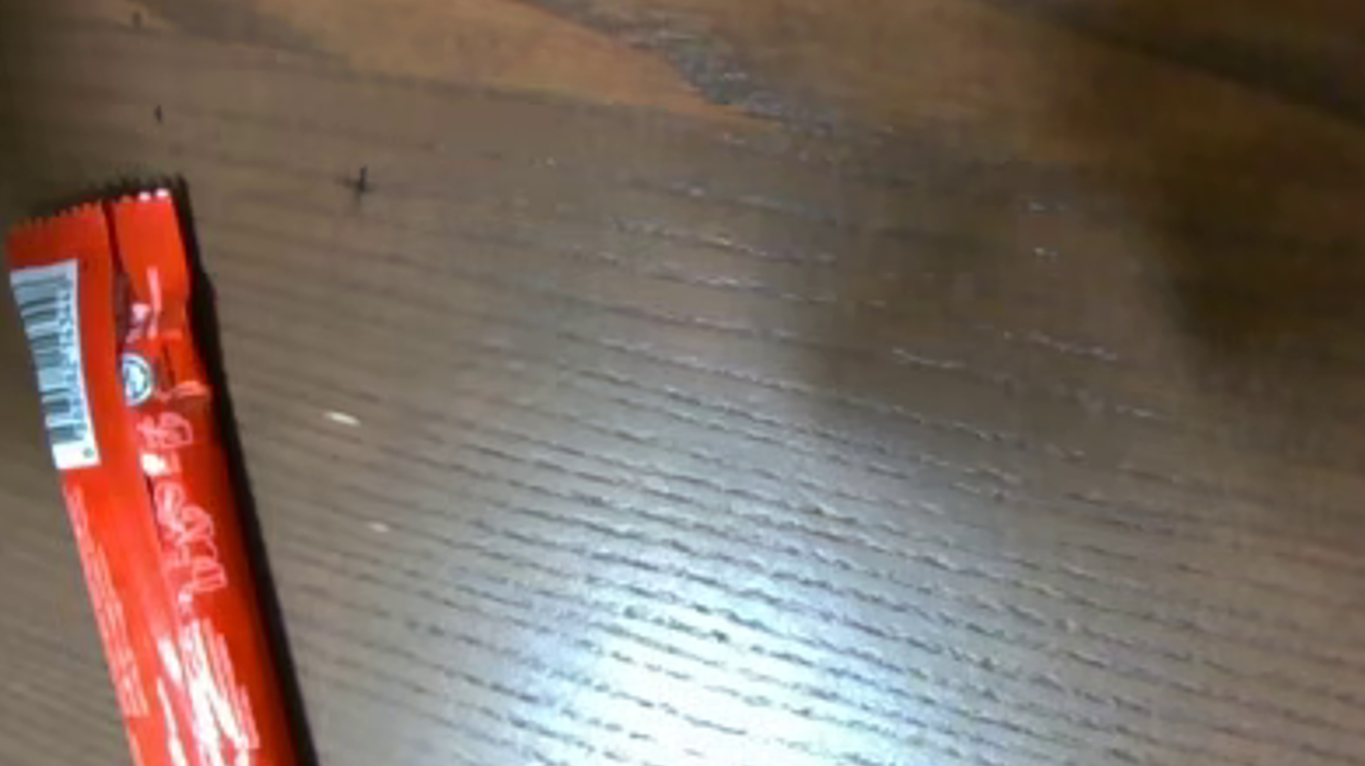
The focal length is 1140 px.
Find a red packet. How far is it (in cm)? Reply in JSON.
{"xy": [103, 253], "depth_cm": 17.6}
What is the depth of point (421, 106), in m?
0.16
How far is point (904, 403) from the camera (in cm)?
14.8
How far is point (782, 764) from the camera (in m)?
0.17
